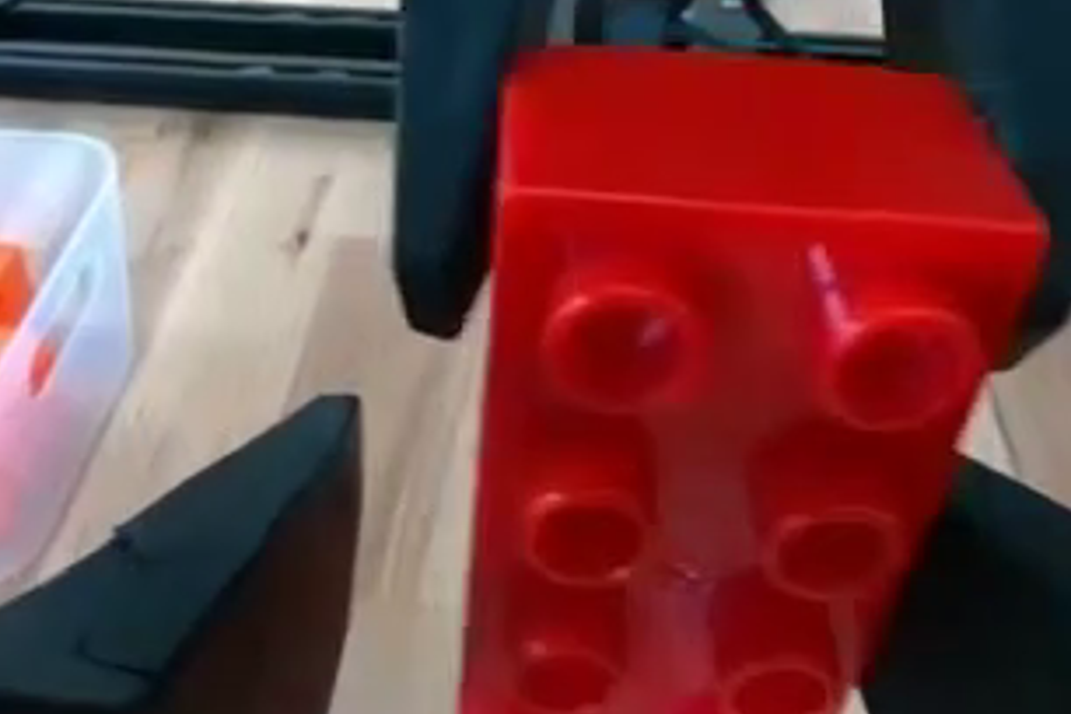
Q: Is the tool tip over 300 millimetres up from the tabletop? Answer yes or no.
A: no
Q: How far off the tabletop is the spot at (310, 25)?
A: 17 millimetres
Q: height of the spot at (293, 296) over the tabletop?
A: 0 millimetres
